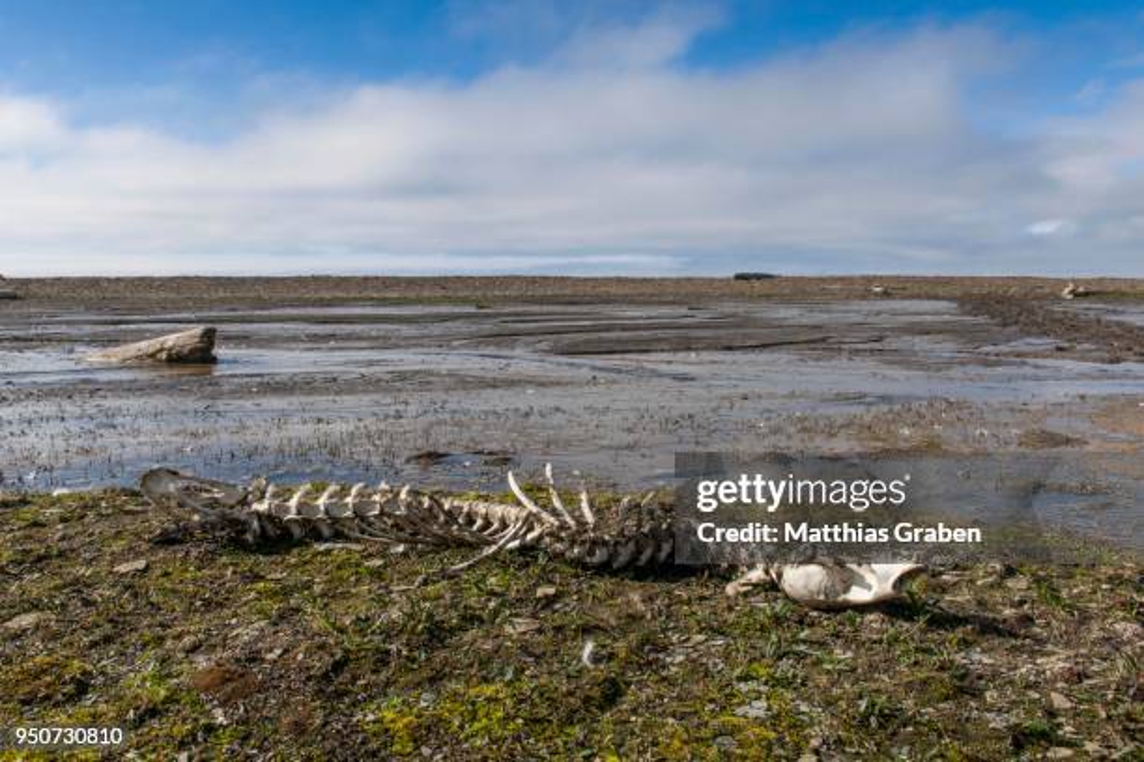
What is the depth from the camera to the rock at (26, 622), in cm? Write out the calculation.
Opposite edges: (2, 626), (45, 616)
Real size across the line of sight ≈ 25.4 cm
Size in the image = √((45 - 2)² + (626 - 616)²) = 44 px
Focal length ≈ 890 px
Distance from the camera = focal length · real size / size in the image = 890 · 25.4 / 44 = 513.8 cm
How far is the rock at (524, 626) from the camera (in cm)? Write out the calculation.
Opposite edges: (503, 626), (540, 626)
Real size across the line of sight ≈ 20.5 cm
Size in the image = 540 - 503 = 37 px
Distance from the camera = focal length · real size / size in the image = 890 · 20.5 / 37 = 493.1 cm
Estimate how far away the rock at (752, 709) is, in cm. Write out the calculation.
Opposite edges: (734, 711), (768, 708)
Real size across the line of sight ≈ 15.0 cm
Size in the image = √((768 - 734)² + (711 - 708)²) = 34 px
Distance from the camera = focal length · real size / size in the image = 890 · 15.0 / 34 = 392.6 cm
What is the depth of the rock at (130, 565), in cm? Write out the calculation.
Opposite edges: (112, 571), (148, 563)
Real size across the line of sight ≈ 24.8 cm
Size in the image = √((148 - 112)² + (571 - 563)²) = 37 px
Distance from the camera = focal length · real size / size in the image = 890 · 24.8 / 37 = 596.5 cm
